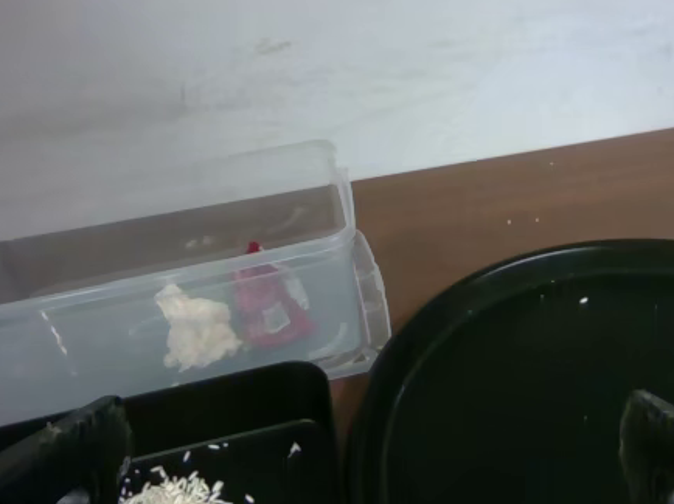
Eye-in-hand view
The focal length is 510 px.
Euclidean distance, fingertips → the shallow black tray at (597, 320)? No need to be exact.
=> roughly 30 cm
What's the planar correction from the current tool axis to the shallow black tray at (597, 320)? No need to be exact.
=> right 15 cm, then down 13 cm
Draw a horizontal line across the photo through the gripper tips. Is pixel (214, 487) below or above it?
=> below
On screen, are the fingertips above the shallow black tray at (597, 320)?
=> no
